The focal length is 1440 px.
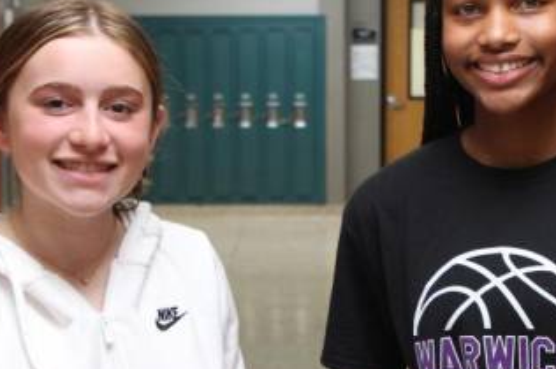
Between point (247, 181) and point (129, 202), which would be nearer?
point (129, 202)

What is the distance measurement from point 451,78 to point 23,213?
1.80 feet

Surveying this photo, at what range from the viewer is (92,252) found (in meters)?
1.70

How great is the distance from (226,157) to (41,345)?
12019 millimetres

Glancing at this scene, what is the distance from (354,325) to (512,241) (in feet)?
0.88

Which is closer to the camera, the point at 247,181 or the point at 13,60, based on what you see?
the point at 13,60

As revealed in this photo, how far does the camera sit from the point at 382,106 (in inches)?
555

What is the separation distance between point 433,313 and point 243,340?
19.0ft

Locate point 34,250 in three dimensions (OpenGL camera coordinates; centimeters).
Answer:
(-28, -8, -167)

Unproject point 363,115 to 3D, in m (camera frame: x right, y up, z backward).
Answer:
(0.83, 0.67, -13.97)

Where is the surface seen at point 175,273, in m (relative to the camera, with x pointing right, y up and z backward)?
(-0.12, -0.11, -1.72)

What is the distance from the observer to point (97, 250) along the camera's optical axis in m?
1.71

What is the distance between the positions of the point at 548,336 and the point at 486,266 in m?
0.11

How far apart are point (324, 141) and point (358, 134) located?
1.73ft

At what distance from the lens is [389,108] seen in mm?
14177

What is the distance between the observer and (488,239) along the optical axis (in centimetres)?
165

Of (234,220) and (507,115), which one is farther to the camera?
(234,220)

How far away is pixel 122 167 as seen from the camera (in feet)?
5.37

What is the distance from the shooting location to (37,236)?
65.6 inches

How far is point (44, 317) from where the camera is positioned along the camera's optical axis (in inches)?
63.7

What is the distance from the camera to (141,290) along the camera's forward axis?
1.69 m
